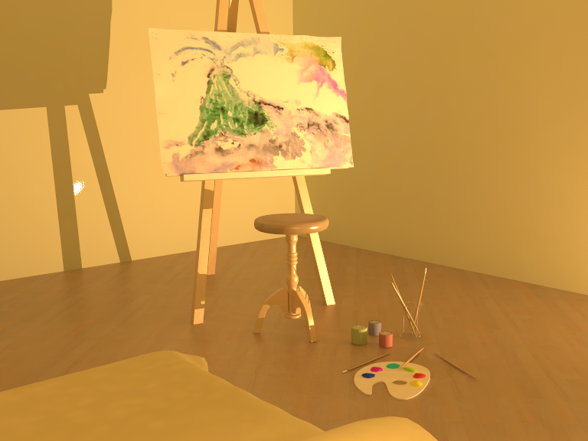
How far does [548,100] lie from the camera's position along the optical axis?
388cm

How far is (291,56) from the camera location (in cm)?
363

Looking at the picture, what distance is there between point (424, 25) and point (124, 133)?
2166 mm

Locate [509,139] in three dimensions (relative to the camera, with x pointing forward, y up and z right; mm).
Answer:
(4107, 493, 1314)

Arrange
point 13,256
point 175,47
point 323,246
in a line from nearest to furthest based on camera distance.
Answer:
point 175,47 → point 13,256 → point 323,246

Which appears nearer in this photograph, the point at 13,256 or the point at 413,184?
the point at 13,256

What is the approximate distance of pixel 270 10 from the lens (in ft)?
17.7

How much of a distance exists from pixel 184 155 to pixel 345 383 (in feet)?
4.61

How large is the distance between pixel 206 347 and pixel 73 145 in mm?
2119

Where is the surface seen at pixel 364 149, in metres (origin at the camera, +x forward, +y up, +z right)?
(5.08, 0.53, 0.53)

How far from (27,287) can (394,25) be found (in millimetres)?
2954

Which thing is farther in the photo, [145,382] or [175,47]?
[175,47]

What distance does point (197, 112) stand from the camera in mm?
3395

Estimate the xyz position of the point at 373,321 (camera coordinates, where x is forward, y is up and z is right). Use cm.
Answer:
(320, -48, 38)

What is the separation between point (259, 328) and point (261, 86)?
1245mm

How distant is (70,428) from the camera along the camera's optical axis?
4.42 ft

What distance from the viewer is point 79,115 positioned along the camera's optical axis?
14.9 feet

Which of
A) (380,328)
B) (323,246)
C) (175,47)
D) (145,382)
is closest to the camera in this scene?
(145,382)

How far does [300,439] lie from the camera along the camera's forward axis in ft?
4.18

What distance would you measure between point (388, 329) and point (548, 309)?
94 cm

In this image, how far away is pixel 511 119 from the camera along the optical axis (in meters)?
4.08

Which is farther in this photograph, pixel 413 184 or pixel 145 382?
pixel 413 184

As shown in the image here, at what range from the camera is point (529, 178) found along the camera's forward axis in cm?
403
